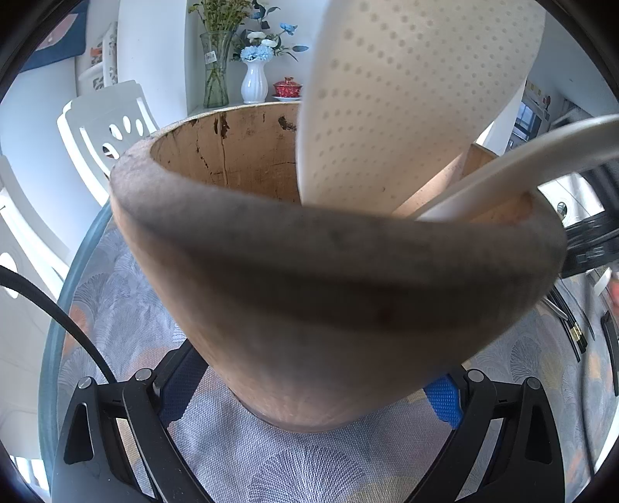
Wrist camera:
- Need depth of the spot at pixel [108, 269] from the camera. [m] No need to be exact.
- I'd estimate 0.15 m.
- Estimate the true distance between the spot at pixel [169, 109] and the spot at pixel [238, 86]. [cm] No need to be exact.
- 27 cm or so.
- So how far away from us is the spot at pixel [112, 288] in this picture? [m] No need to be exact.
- Approximately 0.14 m.
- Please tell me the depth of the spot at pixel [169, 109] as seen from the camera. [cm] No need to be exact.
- The depth is 55 cm.
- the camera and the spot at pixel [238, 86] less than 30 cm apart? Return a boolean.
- false
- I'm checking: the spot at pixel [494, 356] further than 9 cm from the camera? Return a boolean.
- true
